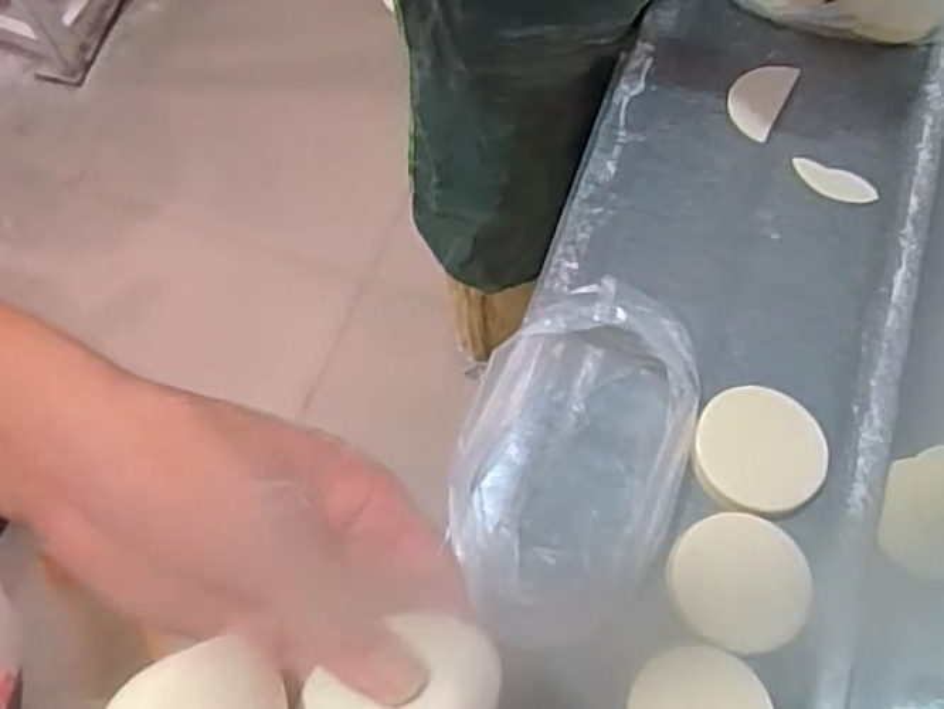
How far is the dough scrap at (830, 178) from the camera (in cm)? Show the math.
Endpoints: (793, 169), (879, 196)
Physical size ≈ 7.2 cm
Apparent size = √((879 − 793)² + (196 − 169)²) = 90 px
Focal length ≈ 890 px
Depth = focal length × physical size ÷ apparent size = 890 × 7.2 ÷ 90 = 71.2 cm
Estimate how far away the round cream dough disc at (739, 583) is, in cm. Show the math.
Endpoints: (666, 581), (812, 581)
Physical size ≈ 9.5 cm
Apparent size = 812 − 666 = 146 px
Depth = focal length × physical size ÷ apparent size = 890 × 9.5 ÷ 146 = 57.9 cm
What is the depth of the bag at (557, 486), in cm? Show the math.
Endpoints: (620, 283), (513, 644)
Physical size ≈ 24.8 cm
Apparent size = √((620 − 513)² + (644 − 283)²) = 377 px
Depth = focal length × physical size ÷ apparent size = 890 × 24.8 ÷ 377 = 58.5 cm
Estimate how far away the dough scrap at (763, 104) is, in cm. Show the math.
Endpoints: (790, 66), (751, 140)
Physical size ≈ 7.0 cm
Apparent size = √((790 − 751)² + (140 − 66)²) = 84 px
Depth = focal length × physical size ÷ apparent size = 890 × 7.0 ÷ 84 = 74.2 cm
